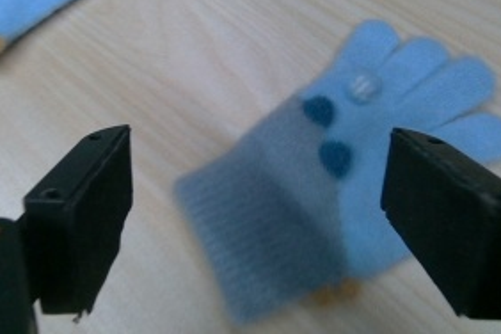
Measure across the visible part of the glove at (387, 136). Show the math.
Actual size: about 13.4 cm
Edge pixels: (219, 281), (478, 59)
Size in pixels = sqrt((478 - 219)^2 + (281 - 59)^2) = 341 px
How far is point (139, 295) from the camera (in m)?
0.146
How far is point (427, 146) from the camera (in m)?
0.086
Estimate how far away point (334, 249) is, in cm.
13.4
